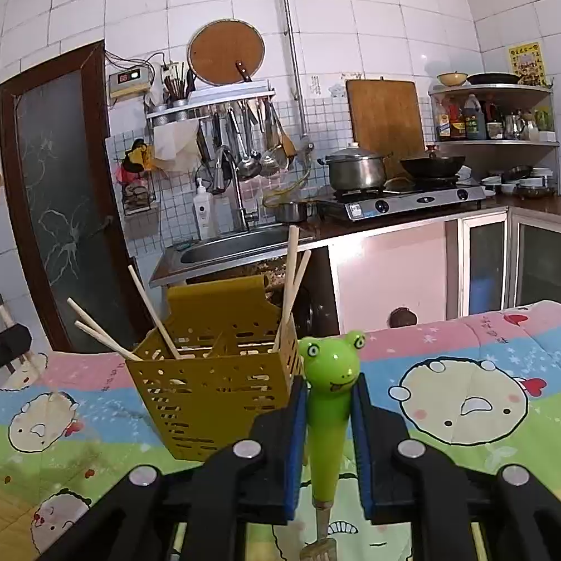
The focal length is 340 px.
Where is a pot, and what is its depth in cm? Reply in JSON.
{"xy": [354, 168], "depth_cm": 131.4}
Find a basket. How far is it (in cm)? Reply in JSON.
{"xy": [203, 401], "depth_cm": 28.2}
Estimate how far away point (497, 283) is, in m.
1.543
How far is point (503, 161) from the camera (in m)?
1.877
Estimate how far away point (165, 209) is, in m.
1.450
